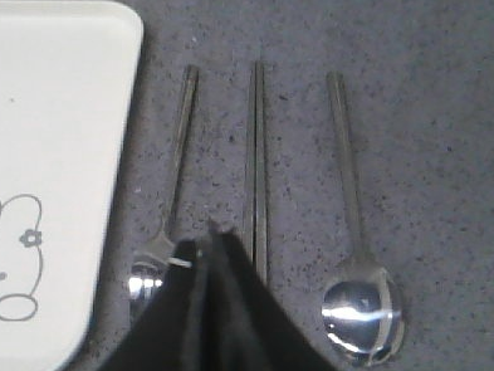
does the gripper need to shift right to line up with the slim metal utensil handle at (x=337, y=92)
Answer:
Yes
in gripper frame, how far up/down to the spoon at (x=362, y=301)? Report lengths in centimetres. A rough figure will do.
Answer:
11 cm down
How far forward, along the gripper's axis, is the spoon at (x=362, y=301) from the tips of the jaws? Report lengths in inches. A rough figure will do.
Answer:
6 in
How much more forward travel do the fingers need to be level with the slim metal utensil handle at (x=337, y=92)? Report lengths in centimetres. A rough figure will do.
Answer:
27 cm
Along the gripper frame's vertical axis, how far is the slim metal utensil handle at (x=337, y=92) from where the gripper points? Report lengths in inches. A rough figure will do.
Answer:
2 in down
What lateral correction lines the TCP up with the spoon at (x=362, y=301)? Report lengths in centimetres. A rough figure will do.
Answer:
7 cm right
